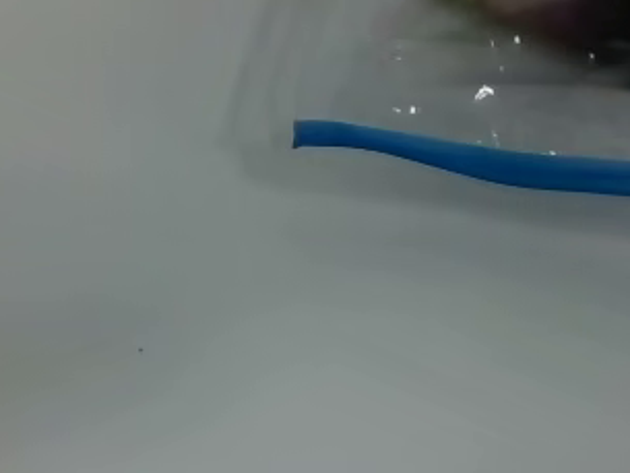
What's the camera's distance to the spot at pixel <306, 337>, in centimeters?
Roughly 43.2 cm
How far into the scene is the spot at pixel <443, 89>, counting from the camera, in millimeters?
Roughly 495 mm
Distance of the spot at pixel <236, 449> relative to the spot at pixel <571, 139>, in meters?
Roughly 0.185 m
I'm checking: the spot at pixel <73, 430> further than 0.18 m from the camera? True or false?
True
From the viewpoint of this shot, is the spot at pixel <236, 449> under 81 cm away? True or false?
True
